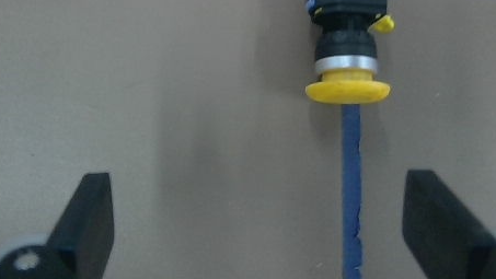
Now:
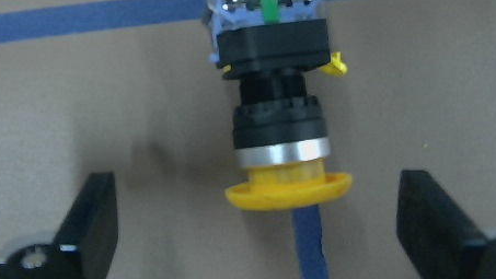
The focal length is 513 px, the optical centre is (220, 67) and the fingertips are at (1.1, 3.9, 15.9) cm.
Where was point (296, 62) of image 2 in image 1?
[364, 10]
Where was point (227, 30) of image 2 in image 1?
out of view
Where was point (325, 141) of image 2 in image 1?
[376, 62]
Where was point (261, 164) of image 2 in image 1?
[334, 67]
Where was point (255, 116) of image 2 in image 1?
[335, 38]
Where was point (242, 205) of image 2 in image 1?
[316, 94]
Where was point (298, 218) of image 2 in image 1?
[346, 123]
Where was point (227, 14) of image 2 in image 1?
out of view
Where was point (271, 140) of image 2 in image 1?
[343, 52]
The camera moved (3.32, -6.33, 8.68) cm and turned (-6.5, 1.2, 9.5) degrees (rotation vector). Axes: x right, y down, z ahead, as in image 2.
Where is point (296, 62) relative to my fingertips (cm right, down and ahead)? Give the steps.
Same point in image 1: (364, 10)
Lens distortion: small
With the camera's turn undone = (364, 10) rotated by (6.5, -1.2, -9.5) degrees = (339, -72)
Shift in y = -72 - 62 = -134 px
Pixels from centre = -72 - 67 = -139 px
Depth = (focal length * move down - pixels from centre * move ahead) / shift = (513 * (-6.33) - (-139) * 8.68) / (-134) = (-3247.29 - (-1206.52)) / (-134) = -2040.77 / (-134) = 15.2 cm
Right of the camera = (x - centre x) * depth / focal length = (296 - 220) * 15.2 / 513 = 2.3 cm
Down from the camera = (y - centre y) * depth / focal length = (62 - 67) * 15.2 / 513 = -0.1 cm
From the fingertips = (right, down, depth) - fingertips = (2.3, -0.1, 15.2) - (1.1, 3.9, 15.9) = (1.2, -4.0, -0.7) cm
Between the fingers? no
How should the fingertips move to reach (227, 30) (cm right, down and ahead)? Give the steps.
Same point in image 1: out of view, so can't triangulate
Estimated depth ≈ 15.3 cm
Right of the camera = (x - centre x) * depth / focal length = (227 - 220) * 15.3 / 513 = 0.2 cm
Down from the camera = (y - centre y) * depth / focal length = (30 - 67) * 15.3 / 513 = -1.1 cm
From the fingertips = (right, down, depth) - fingertips = (0.2, -1.1, 15.3) - (1.1, 3.9, 15.9) = (-0.9, -5.0, -0.6) cm
Between the fingers? no
